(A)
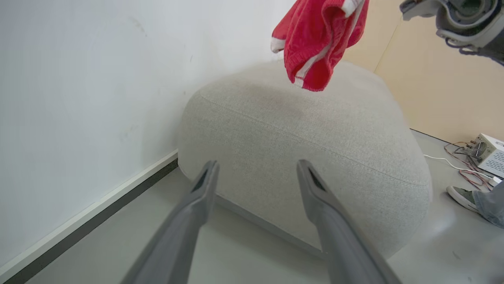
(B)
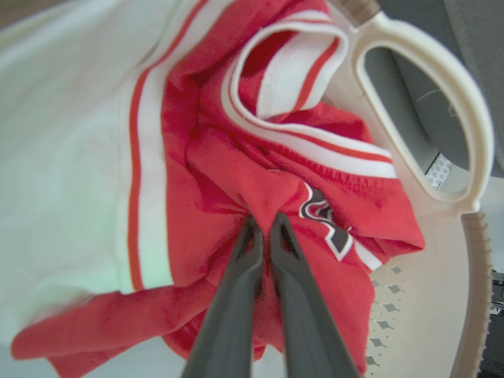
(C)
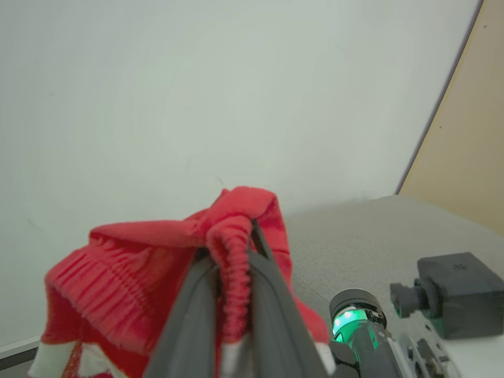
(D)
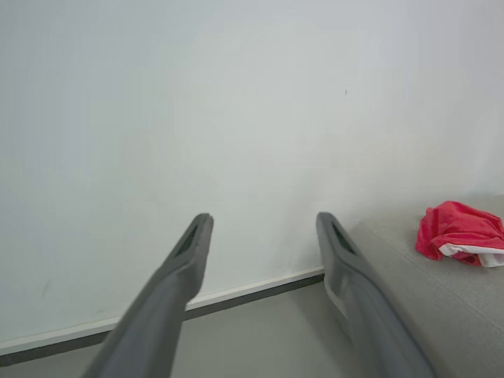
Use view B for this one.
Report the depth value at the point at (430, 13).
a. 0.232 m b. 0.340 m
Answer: a
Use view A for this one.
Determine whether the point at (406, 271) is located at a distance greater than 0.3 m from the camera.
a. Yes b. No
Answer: a
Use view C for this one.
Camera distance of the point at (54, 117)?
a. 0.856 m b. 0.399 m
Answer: b
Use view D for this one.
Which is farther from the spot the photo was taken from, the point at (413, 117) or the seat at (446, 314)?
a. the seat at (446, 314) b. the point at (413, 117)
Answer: b
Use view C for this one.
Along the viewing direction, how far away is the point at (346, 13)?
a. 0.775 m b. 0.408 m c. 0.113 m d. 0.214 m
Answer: a
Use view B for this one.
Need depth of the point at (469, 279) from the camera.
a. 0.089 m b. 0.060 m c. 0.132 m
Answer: c
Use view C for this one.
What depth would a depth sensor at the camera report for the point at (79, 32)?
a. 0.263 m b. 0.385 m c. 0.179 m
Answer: b
